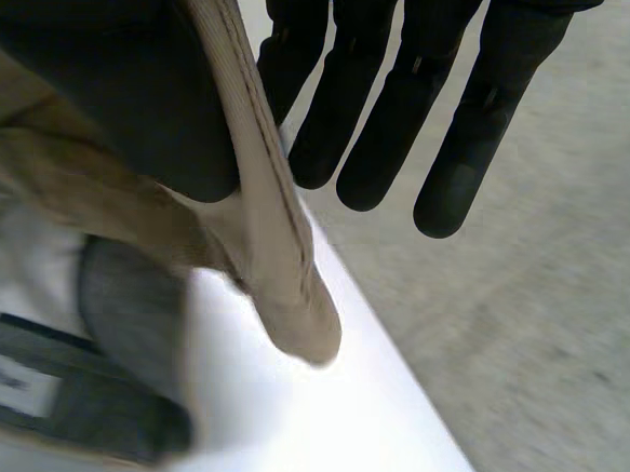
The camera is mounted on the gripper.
**Question:** the surface at column 601, row 172 vs the surface at column 400, row 75, which is further away
**Answer:** The surface at column 601, row 172.

**Question:** the surface at column 389, row 228 vs the surface at column 531, row 213, which is further away
**Answer:** The surface at column 389, row 228.

**Question:** Give me the depth of the surface at column 555, row 154. Measure in inches.
**Answer:** About 20.1 inches.

**Question:** Say whether the surface at column 566, row 452 is located less than 27 inches from the camera that shot this. Reply YES or NO.
**Answer:** YES.

**Question:** From where this photo was taken, how far away is the surface at column 590, row 113 (inches)?
**Answer:** About 19.7 inches.

**Question:** Next, the distance between the surface at column 400, row 75 and the surface at column 555, row 154. Measure in inches.
**Answer:** About 18.2 inches.

**Question:** Say how far the surface at column 389, row 228 is from the surface at column 590, row 113. Measure in inches.
**Answer:** About 10.9 inches.

